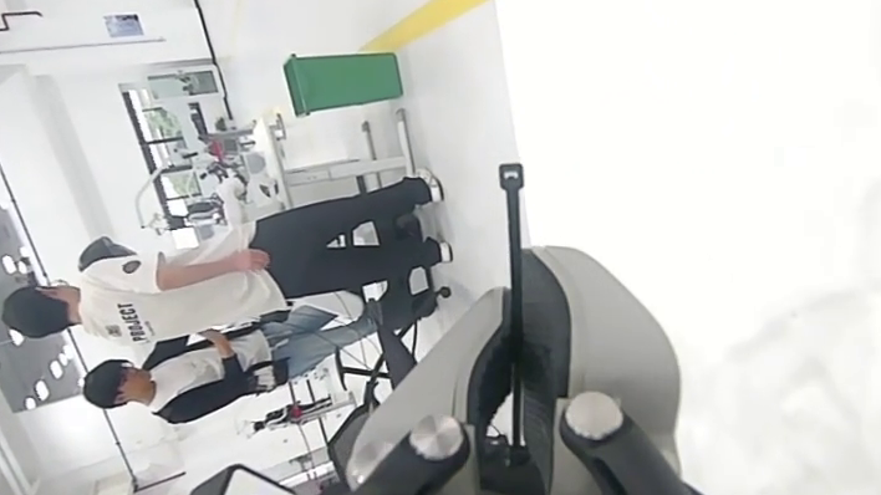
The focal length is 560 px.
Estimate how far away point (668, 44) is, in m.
0.267
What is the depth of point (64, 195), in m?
5.458
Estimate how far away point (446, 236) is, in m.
2.584
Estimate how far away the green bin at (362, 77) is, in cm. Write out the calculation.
Actual size ≈ 48.0 cm
Edge pixels: (288, 87), (397, 67)
Size in the image = √((397 - 288)² + (87 - 67)²) = 111 px
Depth = focal length × actual size / size in the image = 560 × 48.0 / 111 = 242.2 cm
